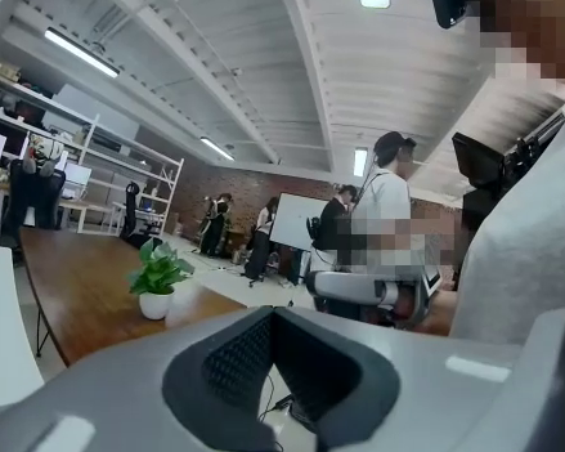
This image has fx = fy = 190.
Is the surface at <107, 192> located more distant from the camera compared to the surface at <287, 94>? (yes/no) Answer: Yes
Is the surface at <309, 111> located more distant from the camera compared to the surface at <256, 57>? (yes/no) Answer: Yes
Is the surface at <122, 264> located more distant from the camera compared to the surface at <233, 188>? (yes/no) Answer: No
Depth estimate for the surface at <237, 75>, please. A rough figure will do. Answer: About 7 ft
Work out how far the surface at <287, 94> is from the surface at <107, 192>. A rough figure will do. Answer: About 14 ft
